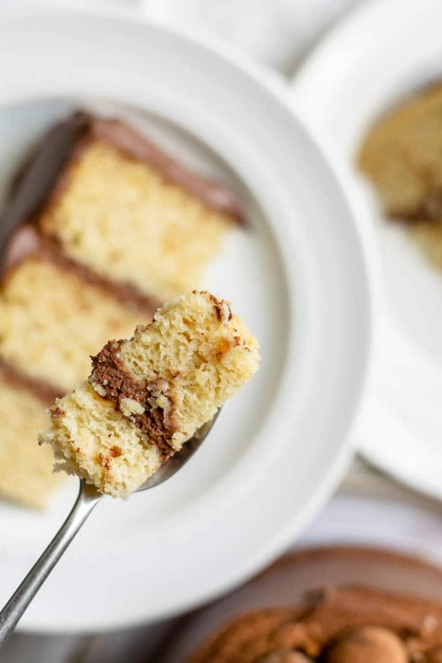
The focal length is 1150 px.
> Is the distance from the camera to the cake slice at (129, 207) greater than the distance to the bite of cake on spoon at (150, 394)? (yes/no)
yes
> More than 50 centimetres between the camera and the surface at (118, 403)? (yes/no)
no
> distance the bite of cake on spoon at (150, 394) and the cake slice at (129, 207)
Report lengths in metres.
approx 0.104 metres
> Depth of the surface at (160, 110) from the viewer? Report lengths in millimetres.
Estimated at 341 millimetres.
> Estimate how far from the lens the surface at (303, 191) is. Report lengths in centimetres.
Roughly 34.4 centimetres.
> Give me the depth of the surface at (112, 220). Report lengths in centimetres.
Roughly 34.4 centimetres from the viewpoint.
